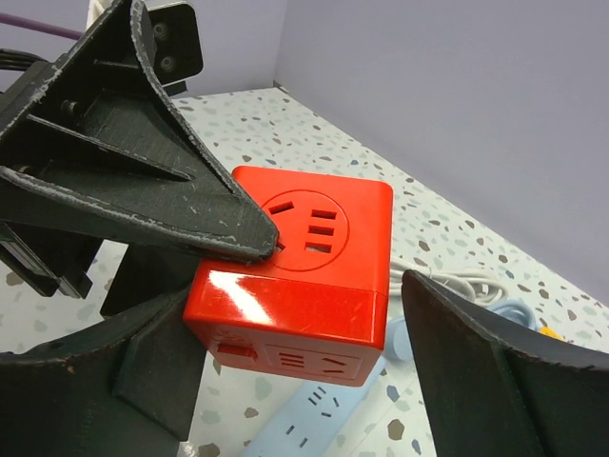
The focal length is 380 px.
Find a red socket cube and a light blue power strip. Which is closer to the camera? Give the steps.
Red socket cube: at (303, 313), depth ≈ 10.4 cm
Light blue power strip: at (303, 428), depth ≈ 27.4 cm
Comparison: 10.4 < 27.4
Answer: red socket cube
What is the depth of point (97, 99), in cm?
13.5
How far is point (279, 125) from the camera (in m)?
0.693
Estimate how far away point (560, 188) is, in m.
0.551
